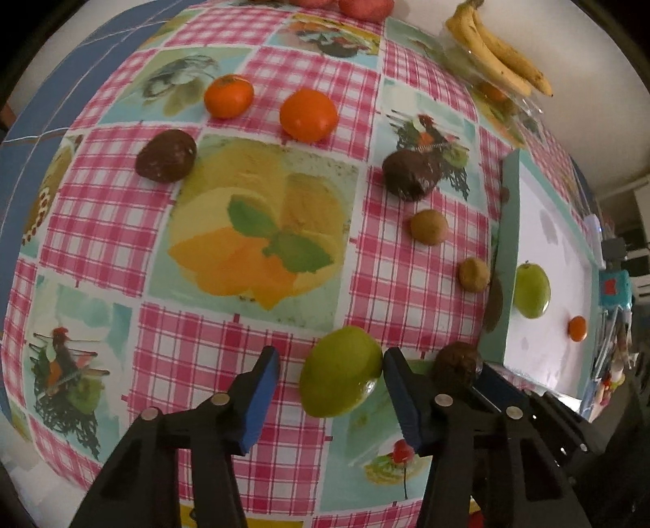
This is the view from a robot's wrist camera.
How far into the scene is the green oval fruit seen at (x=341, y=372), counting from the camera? In camera coordinates, the green oval fruit seen at (x=341, y=372) has a depth of 11.1 centimetres.
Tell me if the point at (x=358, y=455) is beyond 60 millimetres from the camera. Yes.
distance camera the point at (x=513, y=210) In camera coordinates, the point at (x=513, y=210) has a depth of 17.1 centimetres.
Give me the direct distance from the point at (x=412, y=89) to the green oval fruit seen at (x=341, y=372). The segment joining the point at (x=412, y=89) and the green oval fruit seen at (x=341, y=372) has a length of 26.1 centimetres.
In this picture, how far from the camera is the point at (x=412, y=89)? The estimated depth of the point at (x=412, y=89) from the camera is 18.4 centimetres.
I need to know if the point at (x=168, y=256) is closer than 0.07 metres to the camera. No.
